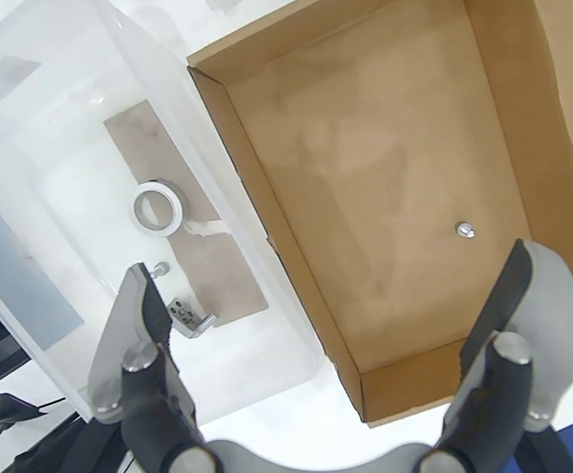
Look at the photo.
sensor-to-spot at pixel (429, 212) distance: 11.7 inches
depth to the spot at pixel (492, 457): 2.3 inches
the spot at pixel (545, 71) distance to camera: 8.3 inches
the spot at pixel (551, 457) z distance from camera: 2.7 inches
the spot at pixel (373, 146) depth from viewpoint: 11.2 inches
